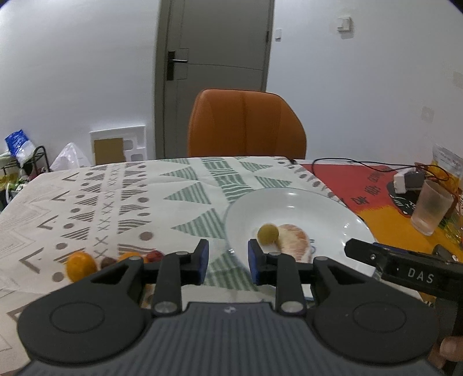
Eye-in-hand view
how wide would u say the yellow-green fruit is
Reply in plain English. Close to 27 millimeters.
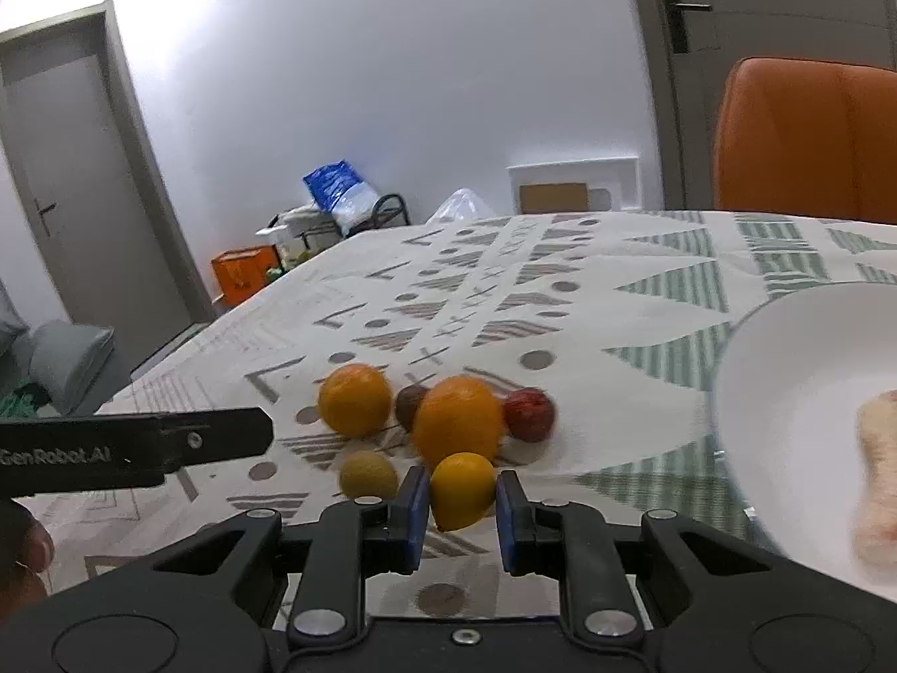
how wide would u say the small orange fruit at (354,394) is
Reply in plain English. Close to 39 millimeters.
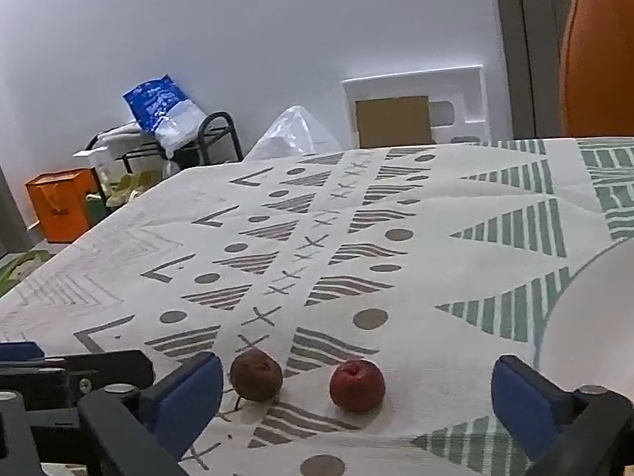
how wide would u say the small red fruit at (358,382) is
Reply in plain English. Close to 25 millimeters.
